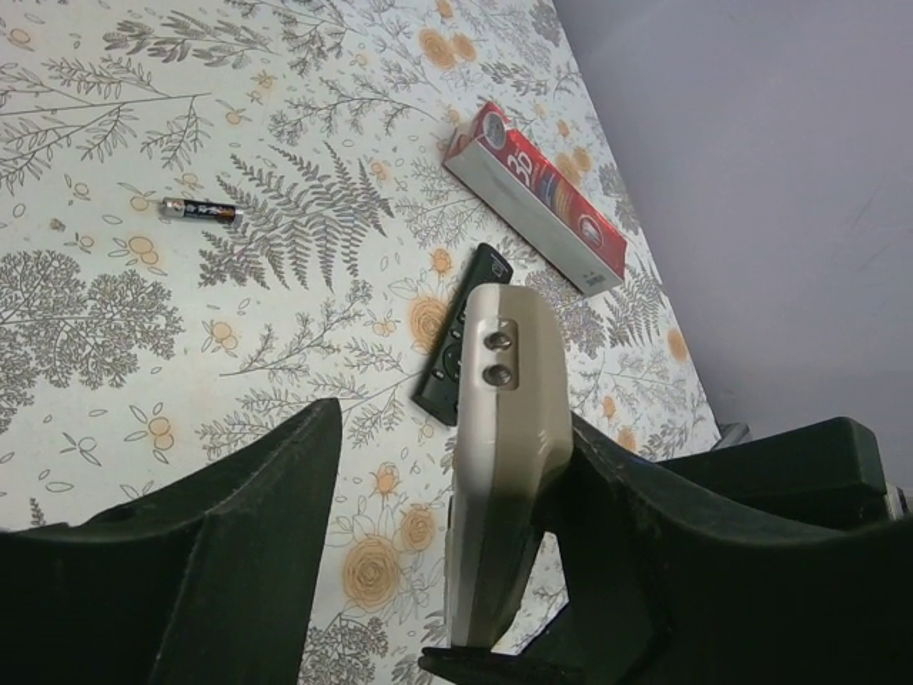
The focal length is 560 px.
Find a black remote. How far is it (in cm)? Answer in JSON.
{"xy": [435, 393], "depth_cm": 37.9}
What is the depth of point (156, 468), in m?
0.269
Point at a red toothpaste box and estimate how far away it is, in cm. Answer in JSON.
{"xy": [492, 157], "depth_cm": 44.0}
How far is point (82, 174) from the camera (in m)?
0.281
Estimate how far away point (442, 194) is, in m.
0.452
